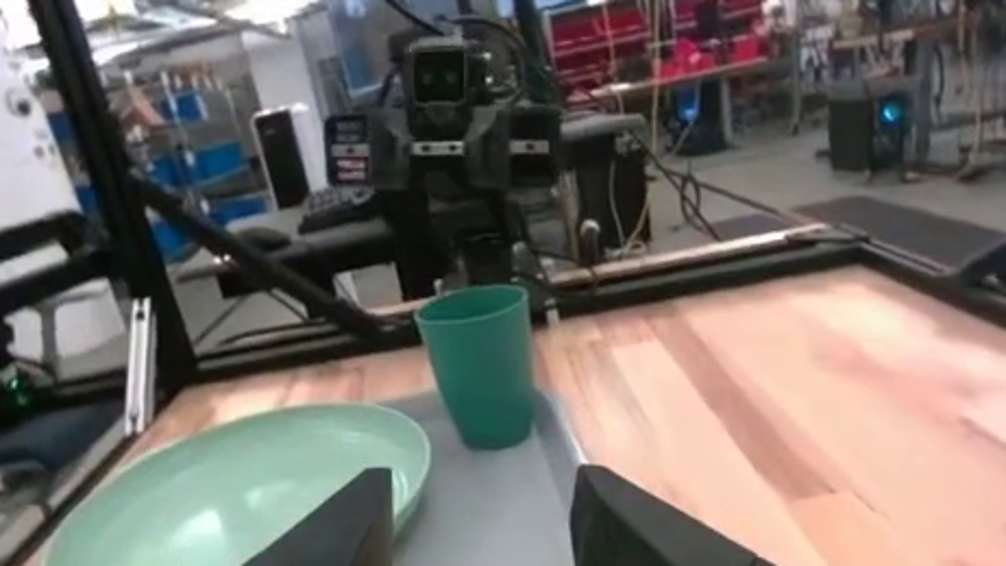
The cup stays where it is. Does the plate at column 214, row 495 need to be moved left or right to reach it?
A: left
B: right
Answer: B
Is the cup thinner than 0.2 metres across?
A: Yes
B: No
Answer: A
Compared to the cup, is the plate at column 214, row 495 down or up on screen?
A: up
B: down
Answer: B
